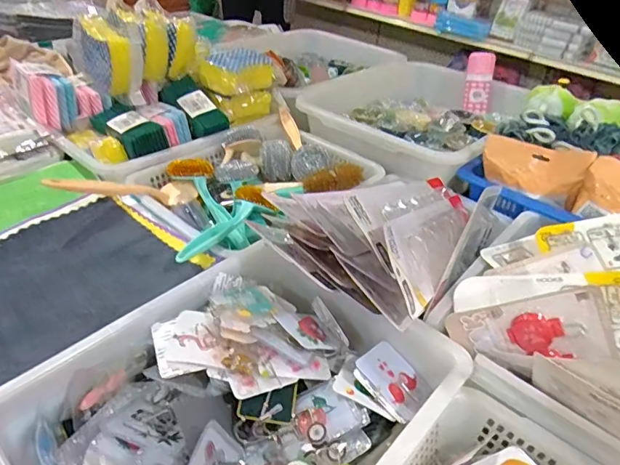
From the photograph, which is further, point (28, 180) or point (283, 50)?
point (283, 50)

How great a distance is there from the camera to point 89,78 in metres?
0.93

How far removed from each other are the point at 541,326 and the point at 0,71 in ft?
3.81

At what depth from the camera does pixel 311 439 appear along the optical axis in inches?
18.23

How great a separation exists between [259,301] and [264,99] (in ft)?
1.91

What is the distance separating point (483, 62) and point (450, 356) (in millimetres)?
908

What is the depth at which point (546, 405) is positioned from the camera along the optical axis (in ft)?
1.60

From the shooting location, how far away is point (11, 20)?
4.166 ft

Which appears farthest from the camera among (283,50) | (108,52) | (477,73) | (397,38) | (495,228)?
(397,38)

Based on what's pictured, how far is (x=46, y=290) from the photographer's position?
58.8 cm

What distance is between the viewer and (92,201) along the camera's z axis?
2.359 ft

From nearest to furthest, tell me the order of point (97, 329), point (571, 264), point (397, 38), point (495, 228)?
1. point (97, 329)
2. point (571, 264)
3. point (495, 228)
4. point (397, 38)

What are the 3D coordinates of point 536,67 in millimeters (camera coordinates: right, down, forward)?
(919, -667, 1903)

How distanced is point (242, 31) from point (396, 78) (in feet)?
1.69

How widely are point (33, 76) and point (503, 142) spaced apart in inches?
33.21

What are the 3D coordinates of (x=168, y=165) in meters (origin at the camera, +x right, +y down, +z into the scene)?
(-0.247, -0.118, 0.822)

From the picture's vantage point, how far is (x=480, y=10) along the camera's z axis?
6.623ft

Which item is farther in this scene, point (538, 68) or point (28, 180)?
point (538, 68)

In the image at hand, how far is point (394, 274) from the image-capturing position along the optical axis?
481 millimetres

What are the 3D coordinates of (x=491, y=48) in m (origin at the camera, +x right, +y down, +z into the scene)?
(0.715, -0.725, 1.847)

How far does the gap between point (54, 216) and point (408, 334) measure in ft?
1.73

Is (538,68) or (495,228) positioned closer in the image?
(495,228)

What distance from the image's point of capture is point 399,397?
51.8 centimetres
